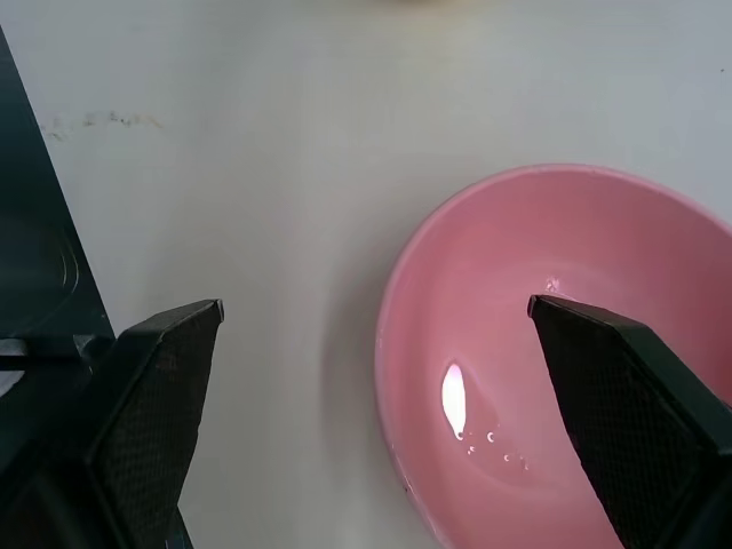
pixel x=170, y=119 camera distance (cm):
21.6
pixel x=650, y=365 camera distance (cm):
6.7
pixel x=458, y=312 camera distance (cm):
17.5
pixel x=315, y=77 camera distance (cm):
22.6
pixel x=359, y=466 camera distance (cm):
16.5
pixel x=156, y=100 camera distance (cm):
22.0
